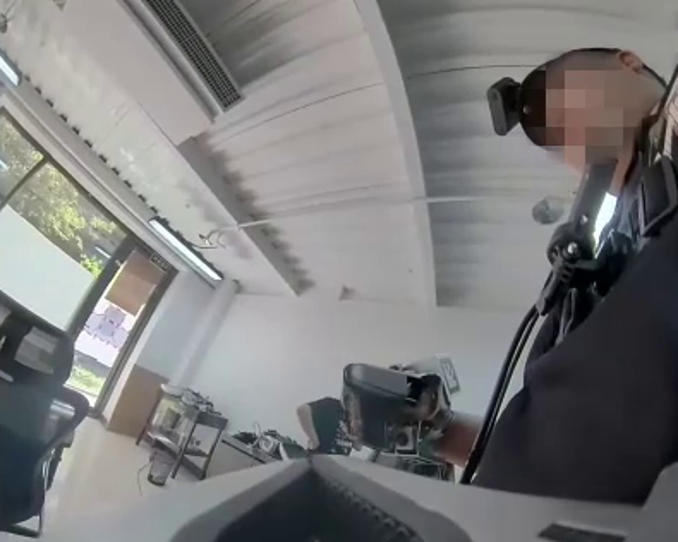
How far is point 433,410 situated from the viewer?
0.386 m

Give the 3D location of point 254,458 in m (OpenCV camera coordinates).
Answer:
(-1.300, 2.883, 3.164)

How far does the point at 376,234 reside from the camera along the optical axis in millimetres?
3909

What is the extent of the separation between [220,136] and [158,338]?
15.312 feet

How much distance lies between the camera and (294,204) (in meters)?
3.911

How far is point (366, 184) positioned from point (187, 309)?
17.271 feet

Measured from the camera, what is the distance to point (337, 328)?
4946 millimetres

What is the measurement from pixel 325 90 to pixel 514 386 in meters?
4.587

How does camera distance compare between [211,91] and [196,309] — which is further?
[196,309]

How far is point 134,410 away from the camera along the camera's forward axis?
4164 mm

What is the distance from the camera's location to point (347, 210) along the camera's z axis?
370.0 cm

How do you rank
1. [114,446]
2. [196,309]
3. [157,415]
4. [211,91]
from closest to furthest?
[211,91], [114,446], [157,415], [196,309]

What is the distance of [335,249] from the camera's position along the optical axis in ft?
14.661

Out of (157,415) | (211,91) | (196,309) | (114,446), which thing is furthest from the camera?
(196,309)

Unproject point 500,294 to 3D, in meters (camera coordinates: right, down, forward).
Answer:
(2.701, 0.307, 3.949)

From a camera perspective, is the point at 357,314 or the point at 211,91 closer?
the point at 211,91

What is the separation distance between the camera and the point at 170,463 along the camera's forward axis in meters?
3.280

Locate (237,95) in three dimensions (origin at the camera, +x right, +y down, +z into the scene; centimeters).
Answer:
(-97.0, -180.7, 230.2)

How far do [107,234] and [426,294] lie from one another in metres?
6.730

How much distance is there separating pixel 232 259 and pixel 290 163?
3.205 meters

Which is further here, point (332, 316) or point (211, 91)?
point (332, 316)

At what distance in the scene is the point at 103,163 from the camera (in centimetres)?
393.2

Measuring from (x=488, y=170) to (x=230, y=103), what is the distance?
272.2 cm
